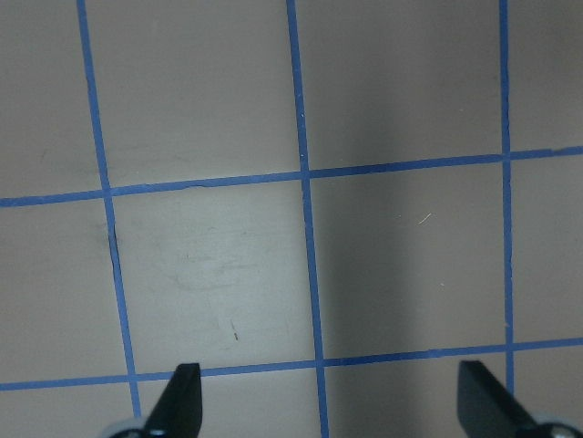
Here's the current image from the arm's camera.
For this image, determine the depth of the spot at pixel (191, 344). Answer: around 21.1 in
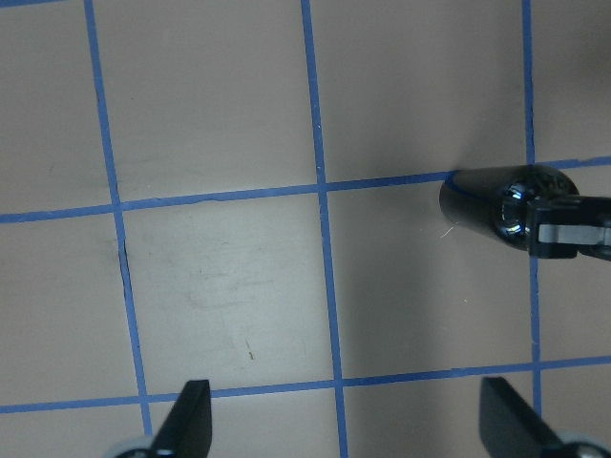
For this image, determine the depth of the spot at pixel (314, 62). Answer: around 19.6 in
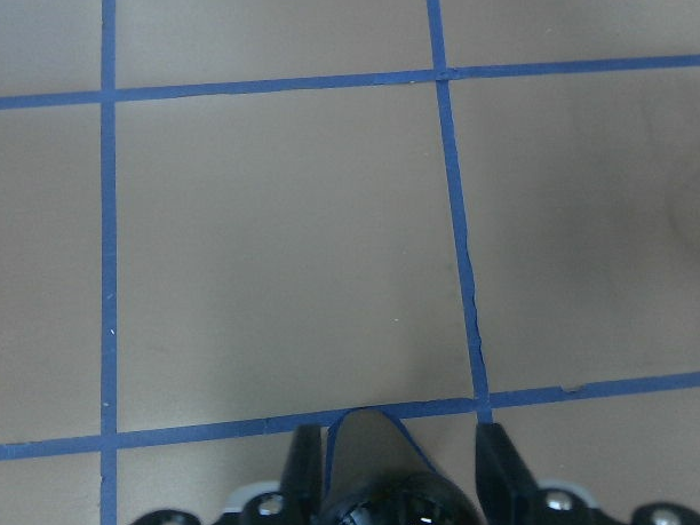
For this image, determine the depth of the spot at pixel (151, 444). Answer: around 13.3 in
